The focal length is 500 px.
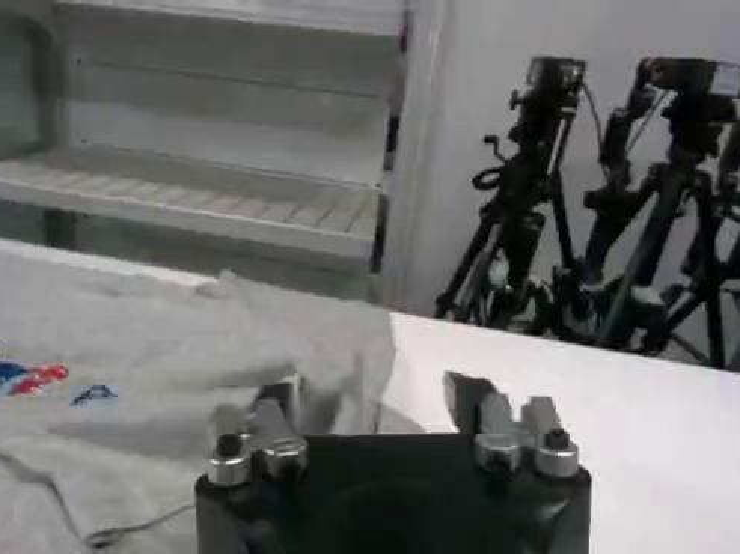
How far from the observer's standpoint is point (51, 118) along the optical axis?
4.190ft

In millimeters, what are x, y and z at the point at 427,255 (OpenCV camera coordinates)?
(154, -58, 1356)

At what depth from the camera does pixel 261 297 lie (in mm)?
485

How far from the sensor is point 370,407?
34.0 cm

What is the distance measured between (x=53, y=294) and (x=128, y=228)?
985mm

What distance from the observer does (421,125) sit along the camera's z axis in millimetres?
1149

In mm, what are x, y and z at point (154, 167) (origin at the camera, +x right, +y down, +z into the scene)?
(-512, -259, 1181)

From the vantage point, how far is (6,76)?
1.14 meters

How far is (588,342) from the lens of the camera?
100.6 cm

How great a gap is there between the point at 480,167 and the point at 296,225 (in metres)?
0.59

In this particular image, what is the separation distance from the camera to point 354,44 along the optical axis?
1.12 m

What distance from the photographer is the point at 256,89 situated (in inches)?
47.05

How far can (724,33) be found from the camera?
117.5cm

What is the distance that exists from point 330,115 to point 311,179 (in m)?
0.16

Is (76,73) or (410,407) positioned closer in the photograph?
(410,407)

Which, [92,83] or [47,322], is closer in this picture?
[47,322]

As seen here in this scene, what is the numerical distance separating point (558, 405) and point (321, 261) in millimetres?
951

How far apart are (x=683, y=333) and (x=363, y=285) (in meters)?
0.81

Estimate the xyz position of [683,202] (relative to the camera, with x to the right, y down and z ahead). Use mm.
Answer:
(579, -137, 925)

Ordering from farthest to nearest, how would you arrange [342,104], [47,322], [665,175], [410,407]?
[342,104] → [665,175] → [47,322] → [410,407]

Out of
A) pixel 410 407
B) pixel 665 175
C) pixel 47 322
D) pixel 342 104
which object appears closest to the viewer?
pixel 410 407

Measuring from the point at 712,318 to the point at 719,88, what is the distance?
0.45 metres
